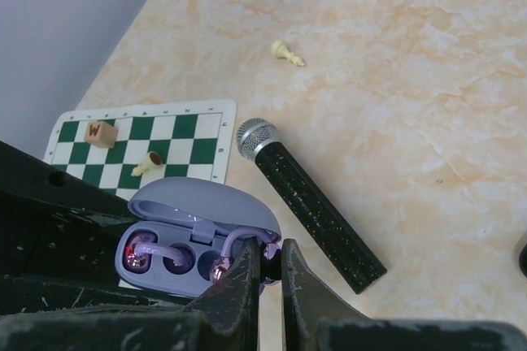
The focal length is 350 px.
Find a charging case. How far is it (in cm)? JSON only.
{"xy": [191, 210], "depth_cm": 13.7}
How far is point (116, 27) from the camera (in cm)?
62.7
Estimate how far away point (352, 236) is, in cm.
34.8
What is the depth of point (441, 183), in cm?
36.6
